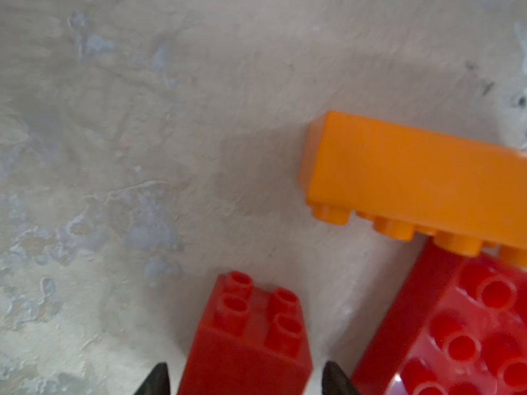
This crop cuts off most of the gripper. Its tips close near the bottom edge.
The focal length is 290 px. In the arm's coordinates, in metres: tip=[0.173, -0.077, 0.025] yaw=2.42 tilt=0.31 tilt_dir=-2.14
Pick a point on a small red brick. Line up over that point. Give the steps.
Small red brick: pixel (240, 389)
Where the gripper would land: (247, 373)
Offset right in the picture ≈ -0.001 m
Offset up in the picture ≈ 0.009 m, after correcting for the viewing angle (in raw pixels, the point is below the landing spot)
Picture right, in the arm's axes = (cos(yaw), sin(yaw)) = (cos(2.42), sin(2.42)) = (-0.751, 0.661)
Picture up, in the arm's axes = (-sin(yaw), cos(yaw)) = (-0.661, -0.751)
Move = offset right × picture right + offset up × picture up = -0.001 × (-0.751, 0.661) + 0.009 × (-0.661, -0.751) = (-0.005, -0.007) m
New position = tip + move = (0.173, -0.077) + (-0.005, -0.007) = (0.168, -0.084) m
Distance to move = √((-0.005)² + (-0.007)²) = 0.009 m
Lined up before the move (within 0.02 m)? 0.009 < 0.02, so yes
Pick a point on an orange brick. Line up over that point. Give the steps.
Orange brick: pixel (462, 187)
Where the gripper would land: (247, 373)
Offset right in the picture ≈ 0.049 m
Offset up in the picture ≈ 0.059 m
Picture right, in the arm's axes = (cos(yaw), sin(yaw)) = (cos(2.42), sin(2.42)) = (-0.751, 0.661)
Picture up, in the arm's axes = (-sin(yaw), cos(yaw)) = (-0.661, -0.751)
Move = offset right × picture right + offset up × picture up = 0.049 × (-0.751, 0.661) + 0.059 × (-0.661, -0.751) = (-0.076, -0.012) m
New position = tip + move = (0.173, -0.077) + (-0.076, -0.012) = (0.097, -0.089) m
Distance to move = √((-0.076)² + (-0.012)²) = 0.077 m
Lined up before the move (within 0.02 m)? 0.077 ≥ 0.02, so no
